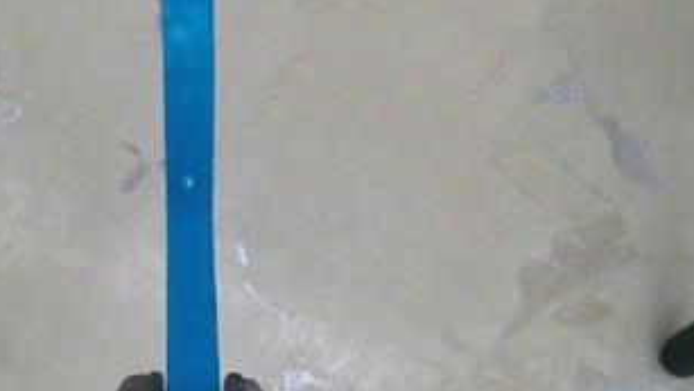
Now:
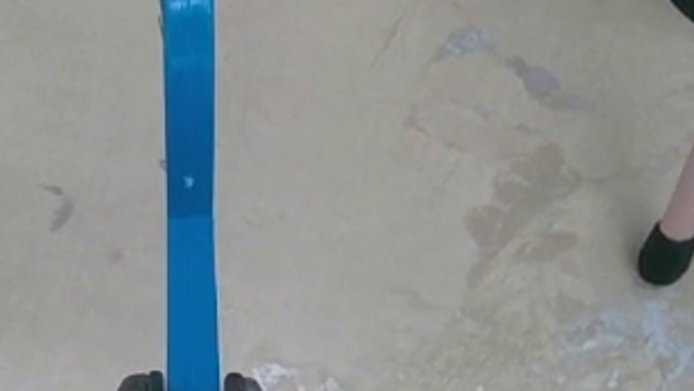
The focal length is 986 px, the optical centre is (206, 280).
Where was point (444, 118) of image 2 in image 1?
[526, 164]
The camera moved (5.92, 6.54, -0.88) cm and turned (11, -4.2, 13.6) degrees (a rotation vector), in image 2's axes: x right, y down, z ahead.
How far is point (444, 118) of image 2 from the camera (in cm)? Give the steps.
In image 1: (526, 164)
Lens distortion: small
With the camera's turn undone = (526, 164) rotated by (-11, 4.2, -13.6) degrees = (589, 270)
Parallax in y = 270 - 118 = 152 px
Pixels from centre = 270 - 280 = -10 px
Depth = (focal length · move down - pixels from centre · move ahead) / parallax = (986 · 6.54 - (-10) · (-0.88)) / 152 = (6448.44 - 8.8) / 152 = 6439.64 / 152 = 42.4 cm
